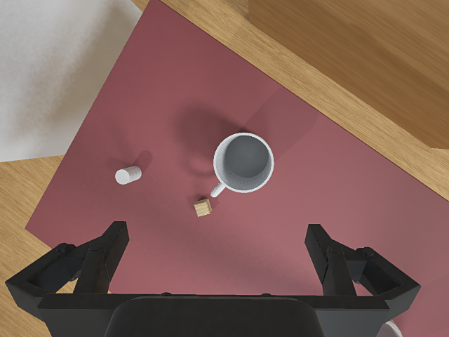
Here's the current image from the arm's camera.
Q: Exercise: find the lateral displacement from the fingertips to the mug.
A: 4.0 centimetres right
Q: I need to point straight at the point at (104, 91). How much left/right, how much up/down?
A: 21.4 centimetres left, 0.7 centimetres up
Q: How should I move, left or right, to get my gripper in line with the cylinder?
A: left
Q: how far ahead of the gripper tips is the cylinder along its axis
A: 27.5 centimetres
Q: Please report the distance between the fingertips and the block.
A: 31.3 centimetres
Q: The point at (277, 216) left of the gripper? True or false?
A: false
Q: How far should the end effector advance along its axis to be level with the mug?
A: 29.3 centimetres
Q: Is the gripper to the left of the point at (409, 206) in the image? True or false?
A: true
